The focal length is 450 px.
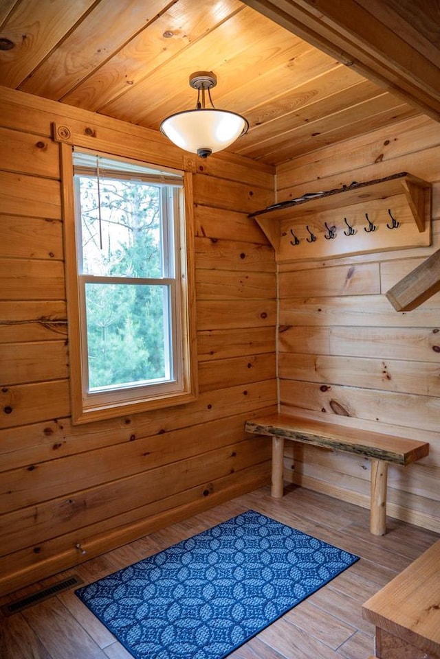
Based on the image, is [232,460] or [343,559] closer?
[343,559]

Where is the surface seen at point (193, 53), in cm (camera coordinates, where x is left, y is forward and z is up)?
(11, 181, 111)

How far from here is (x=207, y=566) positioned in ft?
7.43

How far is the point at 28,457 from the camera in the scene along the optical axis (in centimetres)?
215

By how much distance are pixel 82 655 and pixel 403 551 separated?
5.25 ft

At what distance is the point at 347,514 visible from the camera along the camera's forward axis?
2.77 metres

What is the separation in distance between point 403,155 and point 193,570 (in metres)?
2.50

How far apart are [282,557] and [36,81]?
256cm

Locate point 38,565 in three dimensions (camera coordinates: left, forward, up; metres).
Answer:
(0.87, 2.18, -1.14)

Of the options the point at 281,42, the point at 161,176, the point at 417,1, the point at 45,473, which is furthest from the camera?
the point at 161,176

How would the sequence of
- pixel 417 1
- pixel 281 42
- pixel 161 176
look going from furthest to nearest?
pixel 161 176 > pixel 281 42 > pixel 417 1

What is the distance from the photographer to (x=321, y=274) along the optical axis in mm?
3037

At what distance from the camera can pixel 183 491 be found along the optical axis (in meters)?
2.77

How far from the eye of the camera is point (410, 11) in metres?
1.46

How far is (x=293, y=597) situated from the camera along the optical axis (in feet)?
6.60

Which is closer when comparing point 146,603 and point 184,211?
point 146,603

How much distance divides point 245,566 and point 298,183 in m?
2.41

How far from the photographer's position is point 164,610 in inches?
76.9

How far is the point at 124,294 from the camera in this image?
253 centimetres

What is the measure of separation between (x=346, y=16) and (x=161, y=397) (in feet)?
6.51

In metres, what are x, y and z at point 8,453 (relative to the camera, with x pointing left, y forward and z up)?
(0.97, 2.09, -0.57)

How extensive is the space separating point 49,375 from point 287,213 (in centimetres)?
180
